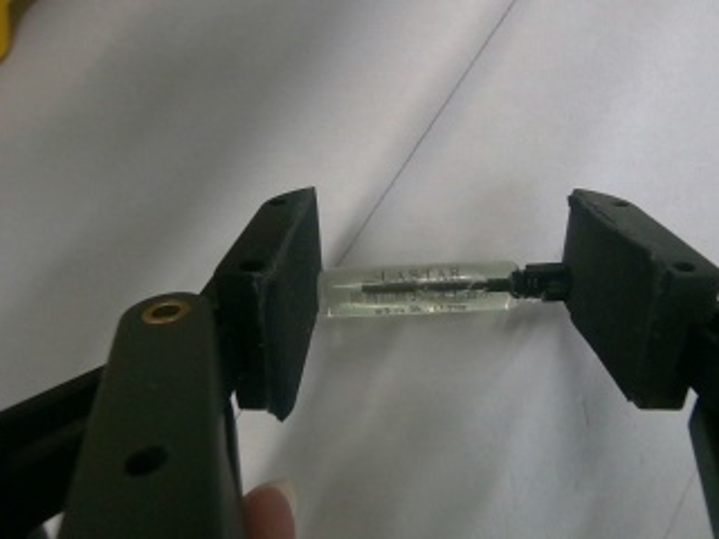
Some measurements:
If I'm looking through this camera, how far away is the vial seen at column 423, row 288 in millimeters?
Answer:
~96 millimetres
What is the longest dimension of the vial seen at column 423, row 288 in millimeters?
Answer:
~39 millimetres
